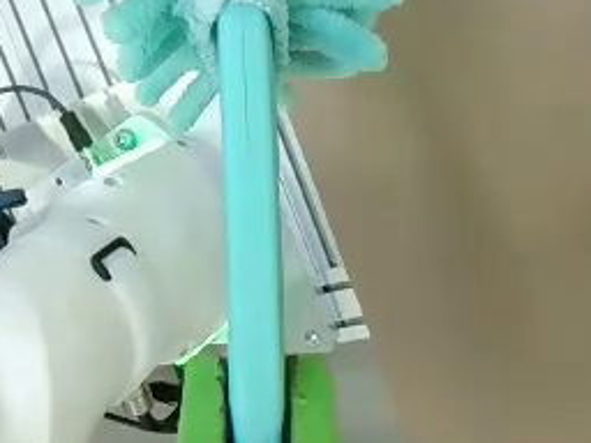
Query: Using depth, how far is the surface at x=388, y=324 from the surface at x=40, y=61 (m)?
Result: ~0.357 m.
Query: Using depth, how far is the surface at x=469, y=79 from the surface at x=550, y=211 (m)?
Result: ~0.075 m.
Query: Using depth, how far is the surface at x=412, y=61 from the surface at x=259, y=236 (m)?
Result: ~0.284 m.
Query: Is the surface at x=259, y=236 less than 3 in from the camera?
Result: No.
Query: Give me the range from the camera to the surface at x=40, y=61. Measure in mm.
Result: ~636 mm.
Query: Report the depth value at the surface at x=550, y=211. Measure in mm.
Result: ~400 mm.
